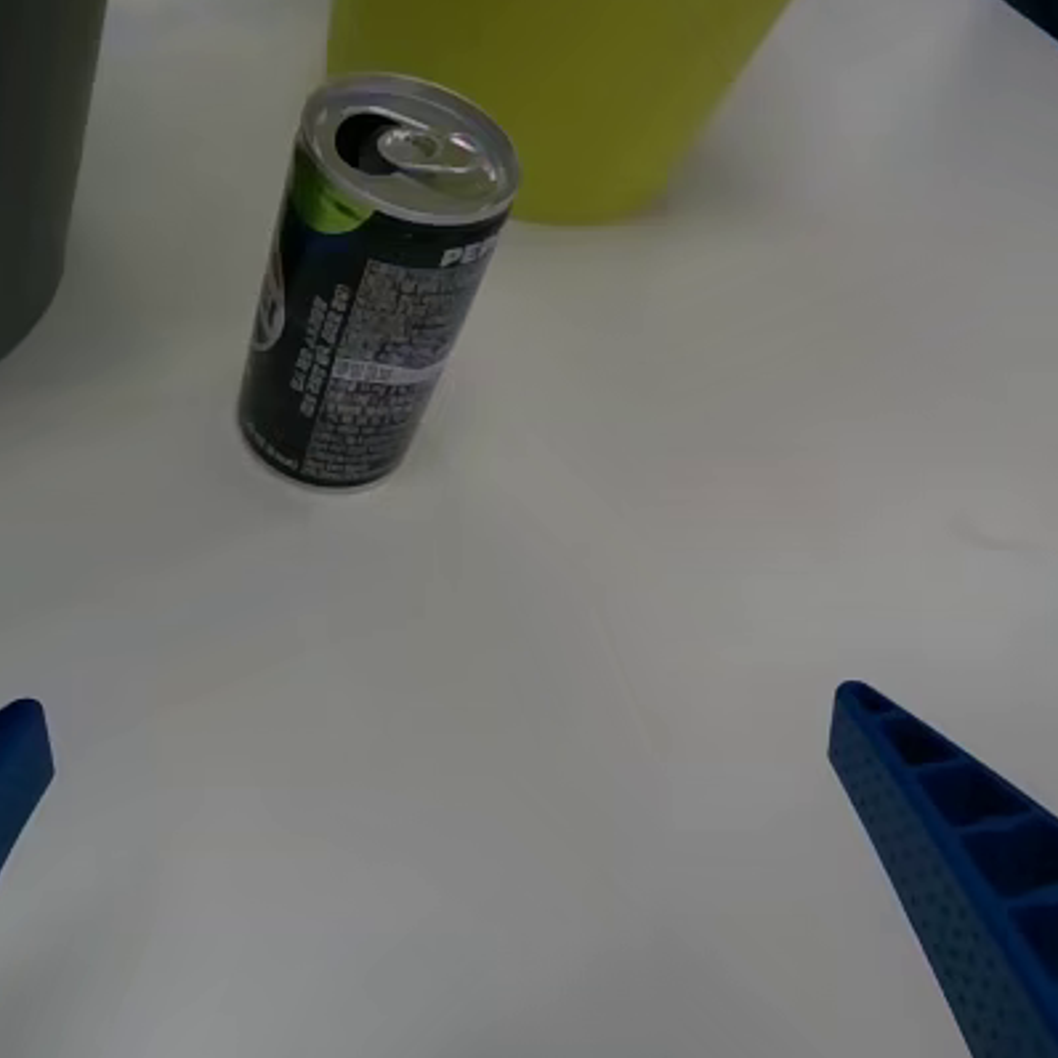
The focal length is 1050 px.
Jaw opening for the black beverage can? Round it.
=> Roughly 5 cm.
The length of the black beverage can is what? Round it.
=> Roughly 11 cm.
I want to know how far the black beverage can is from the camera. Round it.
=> Roughly 23 cm.
